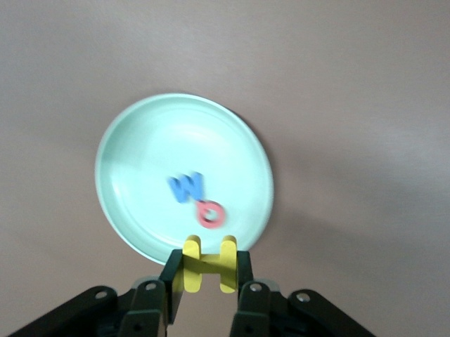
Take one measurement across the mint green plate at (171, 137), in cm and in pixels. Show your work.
Real span ~ 19.7 cm
Edge pixels: (97, 190), (268, 161)
Apparent span = sqrt((268 - 97)**2 + (190 - 161)**2) = 173 px
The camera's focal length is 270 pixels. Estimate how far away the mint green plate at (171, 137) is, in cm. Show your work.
Depth = focal length * real span / apparent span = 270 * 19.7 / 173 = 30.7 cm
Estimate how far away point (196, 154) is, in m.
0.307
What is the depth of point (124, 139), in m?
0.307
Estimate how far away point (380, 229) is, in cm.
29.7
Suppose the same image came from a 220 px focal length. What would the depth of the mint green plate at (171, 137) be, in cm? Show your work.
Depth = focal length * real span / apparent span = 220 * 19.7 / 173 = 25.1 cm
